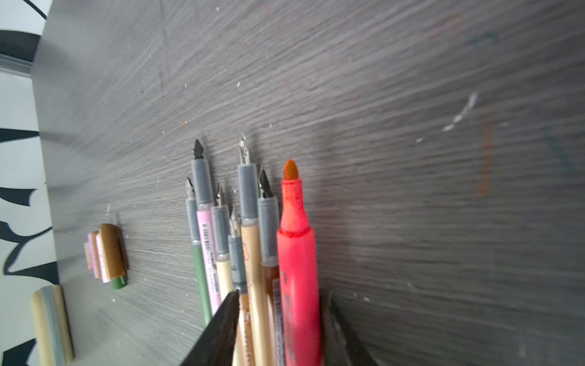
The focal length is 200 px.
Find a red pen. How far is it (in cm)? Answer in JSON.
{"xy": [297, 256], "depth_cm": 7.7}
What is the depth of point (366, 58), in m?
0.078
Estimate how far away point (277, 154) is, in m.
0.104
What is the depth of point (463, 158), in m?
0.065
